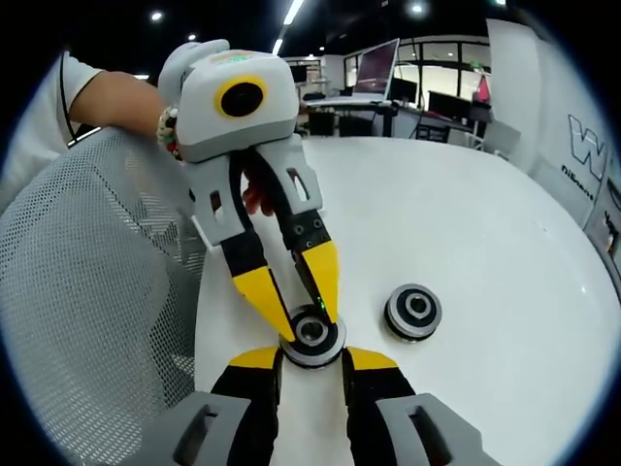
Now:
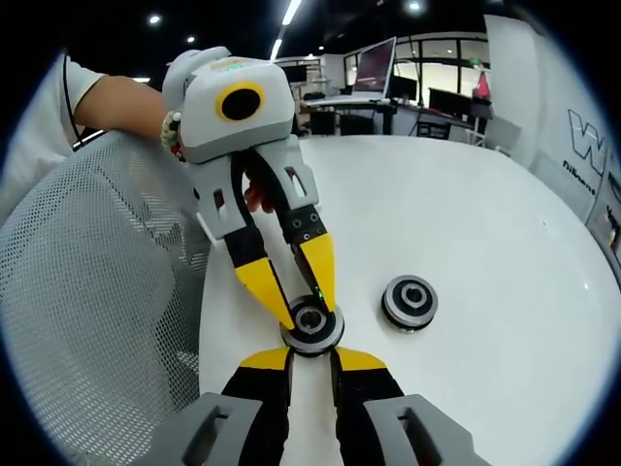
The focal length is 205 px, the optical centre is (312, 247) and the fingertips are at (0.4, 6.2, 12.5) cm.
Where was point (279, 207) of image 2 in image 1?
[280, 210]
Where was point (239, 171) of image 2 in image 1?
[237, 171]
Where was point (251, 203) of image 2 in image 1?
[250, 205]
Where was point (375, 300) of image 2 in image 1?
[378, 309]
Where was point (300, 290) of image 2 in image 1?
[300, 300]
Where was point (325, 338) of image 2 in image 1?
[327, 351]
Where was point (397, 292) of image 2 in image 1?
[401, 302]
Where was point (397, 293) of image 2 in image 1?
[401, 303]
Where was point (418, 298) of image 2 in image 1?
[422, 308]
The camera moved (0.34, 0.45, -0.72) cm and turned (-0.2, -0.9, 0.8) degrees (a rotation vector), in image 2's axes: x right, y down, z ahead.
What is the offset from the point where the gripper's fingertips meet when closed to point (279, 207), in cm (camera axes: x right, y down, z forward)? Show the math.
Match in image 1: (280, 210)
Lens distortion: small
Corrected for the turn = (280, 210) rotated by (0.2, 0.9, -0.8) degrees = (283, 210)
Parallax in x = 283 - 279 = 4 px, too small to triangulate
Estimated depth ≈ 13.3 cm
Right of the camera = (x - centre x) * depth / focal length = (279 - 312) * 13.3 / 205 = -2.1 cm
Down from the camera = (y - centre y) * depth / focal length = (207 - 247) * 13.3 / 205 = -2.6 cm
From the fingertips = (right, down, depth) - fingertips = (-2.1, -2.6, 13.3) - (0.4, 6.2, 12.5) = (-2.5, -8.8, 0.8) cm
Between the fingers? no
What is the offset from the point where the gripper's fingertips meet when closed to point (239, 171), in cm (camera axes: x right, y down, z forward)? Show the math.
Match in image 1: (237, 171)
Lens distortion: small
Corrected for the turn = (237, 171) rotated by (0.2, 0.9, -0.8) degrees = (239, 172)
Parallax in y = 172 - 171 = 1 px, too small to triangulate
Estimated depth ≈ 13.3 cm
Right of the camera ≈ -5.3 cm
Down from the camera ≈ -5.4 cm
From the fingertips = (right, down, depth) - fingertips = (-5.3, -5.4, 13.3) - (0.4, 6.2, 12.5) = (-5.7, -11.6, 0.8) cm
Between the fingers? no
